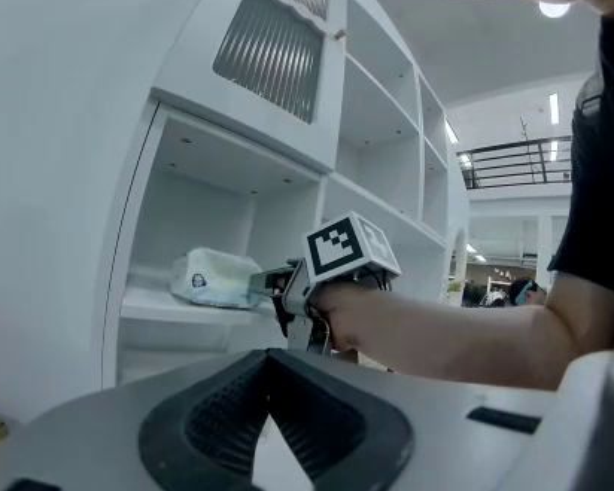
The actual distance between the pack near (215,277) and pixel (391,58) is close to 94.5 cm.
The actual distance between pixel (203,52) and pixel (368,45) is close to 71.4 cm.
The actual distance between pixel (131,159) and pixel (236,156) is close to 15.9 cm.
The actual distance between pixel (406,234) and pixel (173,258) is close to 69.7 cm.
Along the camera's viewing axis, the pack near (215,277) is 28.9 cm out.
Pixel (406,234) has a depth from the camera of 74.7 cm.
